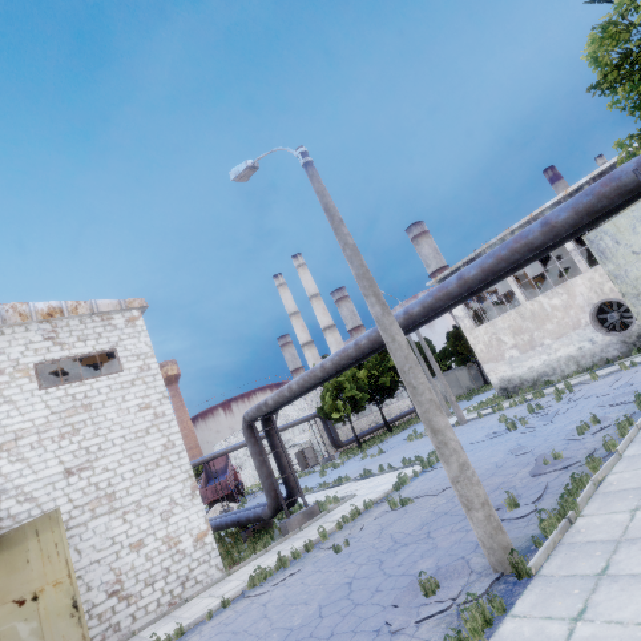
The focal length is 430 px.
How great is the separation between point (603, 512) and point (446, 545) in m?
3.18

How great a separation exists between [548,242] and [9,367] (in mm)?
16927

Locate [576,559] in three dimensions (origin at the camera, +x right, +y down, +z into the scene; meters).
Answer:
(3.89, 3.63, 6.72)

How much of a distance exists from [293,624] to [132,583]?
8.00 m

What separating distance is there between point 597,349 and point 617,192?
70.3ft

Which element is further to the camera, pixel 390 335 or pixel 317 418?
pixel 317 418

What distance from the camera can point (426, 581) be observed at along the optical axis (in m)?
7.61

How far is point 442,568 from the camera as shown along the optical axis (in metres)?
8.22

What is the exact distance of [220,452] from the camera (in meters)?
38.4

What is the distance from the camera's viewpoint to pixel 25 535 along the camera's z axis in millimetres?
12151

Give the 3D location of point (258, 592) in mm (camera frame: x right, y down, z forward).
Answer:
(-1700, 7404, 11838)

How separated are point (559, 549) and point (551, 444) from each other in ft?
24.5

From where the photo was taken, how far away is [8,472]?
13.4m

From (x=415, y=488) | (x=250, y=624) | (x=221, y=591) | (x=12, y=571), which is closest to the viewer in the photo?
(x=250, y=624)

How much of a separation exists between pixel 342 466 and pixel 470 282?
2906cm

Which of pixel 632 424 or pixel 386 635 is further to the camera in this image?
pixel 632 424

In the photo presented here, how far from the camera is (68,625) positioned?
11.5 meters

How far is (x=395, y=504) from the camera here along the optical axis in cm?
1443

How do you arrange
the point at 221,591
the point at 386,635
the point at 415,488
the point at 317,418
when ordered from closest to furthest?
the point at 386,635 < the point at 221,591 < the point at 415,488 < the point at 317,418

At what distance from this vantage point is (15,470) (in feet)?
44.5

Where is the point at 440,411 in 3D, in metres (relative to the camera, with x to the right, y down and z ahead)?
(2.17, 1.64, 7.82)

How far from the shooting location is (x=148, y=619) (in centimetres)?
1394

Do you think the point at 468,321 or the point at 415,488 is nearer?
the point at 415,488
